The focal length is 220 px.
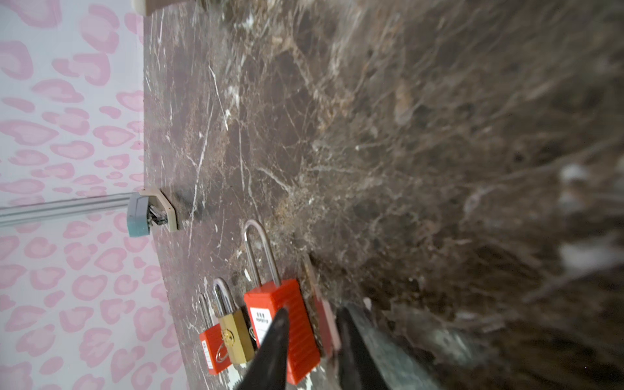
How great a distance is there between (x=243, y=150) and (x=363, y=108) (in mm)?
102

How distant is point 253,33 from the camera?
0.127 m

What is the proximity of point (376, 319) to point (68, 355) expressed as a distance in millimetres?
856

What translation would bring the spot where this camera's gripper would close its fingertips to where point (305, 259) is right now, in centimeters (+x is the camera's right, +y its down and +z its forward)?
(-0.2, -1.7, 2.8)

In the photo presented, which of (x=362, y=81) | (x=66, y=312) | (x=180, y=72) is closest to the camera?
(x=362, y=81)

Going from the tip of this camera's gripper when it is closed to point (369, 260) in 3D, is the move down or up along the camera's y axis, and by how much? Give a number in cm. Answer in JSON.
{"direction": "up", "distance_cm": 2.5}

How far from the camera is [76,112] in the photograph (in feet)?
1.484

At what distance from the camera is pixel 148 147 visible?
1.605ft

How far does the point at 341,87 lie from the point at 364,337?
10.2 centimetres

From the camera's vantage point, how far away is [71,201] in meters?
0.652

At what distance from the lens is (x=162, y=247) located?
1.899 ft

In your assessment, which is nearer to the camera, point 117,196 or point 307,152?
point 307,152

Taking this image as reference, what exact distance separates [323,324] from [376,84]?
0.368 ft

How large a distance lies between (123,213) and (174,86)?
692mm

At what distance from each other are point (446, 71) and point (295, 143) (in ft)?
0.231

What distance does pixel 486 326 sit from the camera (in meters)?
0.063

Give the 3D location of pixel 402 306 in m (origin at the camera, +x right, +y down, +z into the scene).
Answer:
(0.035, 0.039, 0.083)

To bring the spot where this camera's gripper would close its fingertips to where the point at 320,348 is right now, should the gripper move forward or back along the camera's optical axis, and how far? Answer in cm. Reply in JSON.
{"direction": "forward", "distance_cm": 3.0}

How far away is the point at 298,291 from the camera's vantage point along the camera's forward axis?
12.8 centimetres

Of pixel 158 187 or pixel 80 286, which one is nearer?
pixel 158 187

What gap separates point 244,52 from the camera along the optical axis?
0.450ft

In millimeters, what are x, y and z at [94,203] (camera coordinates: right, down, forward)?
(-679, 22, 683)

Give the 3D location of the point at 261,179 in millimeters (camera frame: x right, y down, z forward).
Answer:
(-33, -10, 146)

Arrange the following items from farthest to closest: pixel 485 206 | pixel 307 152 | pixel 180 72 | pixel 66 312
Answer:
pixel 66 312
pixel 180 72
pixel 307 152
pixel 485 206

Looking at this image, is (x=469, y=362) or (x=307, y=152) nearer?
(x=469, y=362)

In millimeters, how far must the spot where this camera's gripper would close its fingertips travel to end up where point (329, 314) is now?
24

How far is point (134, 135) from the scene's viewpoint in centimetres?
55.6
